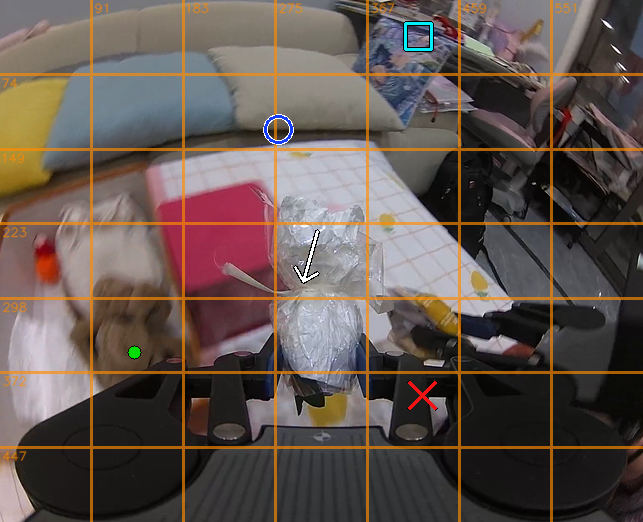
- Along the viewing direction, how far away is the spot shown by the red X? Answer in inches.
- 2.9 inches
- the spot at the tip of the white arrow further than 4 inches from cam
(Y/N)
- Y
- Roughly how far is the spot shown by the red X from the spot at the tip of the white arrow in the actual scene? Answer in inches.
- 3.1 inches
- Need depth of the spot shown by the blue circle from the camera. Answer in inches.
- 26.0 inches
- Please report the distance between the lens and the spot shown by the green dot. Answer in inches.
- 9.2 inches
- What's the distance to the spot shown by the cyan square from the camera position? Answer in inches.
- 29.1 inches
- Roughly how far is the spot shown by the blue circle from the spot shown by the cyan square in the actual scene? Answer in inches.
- 22.3 inches
